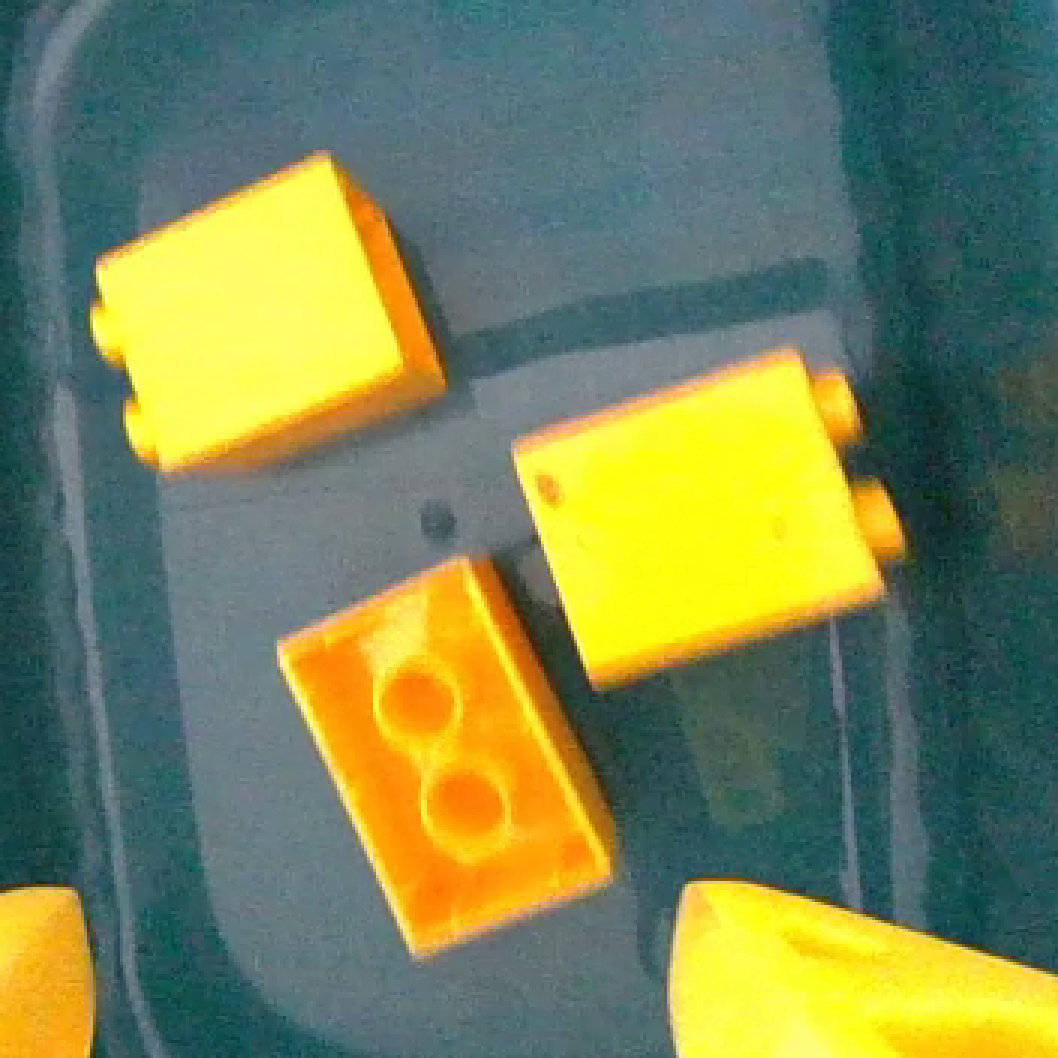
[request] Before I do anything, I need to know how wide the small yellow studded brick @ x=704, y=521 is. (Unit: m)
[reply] Roughly 0.038m
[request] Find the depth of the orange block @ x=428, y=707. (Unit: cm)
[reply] Roughly 16.9cm
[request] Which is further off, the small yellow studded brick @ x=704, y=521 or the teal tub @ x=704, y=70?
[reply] The teal tub
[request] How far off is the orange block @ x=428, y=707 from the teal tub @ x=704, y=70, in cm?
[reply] Roughly 10.5cm
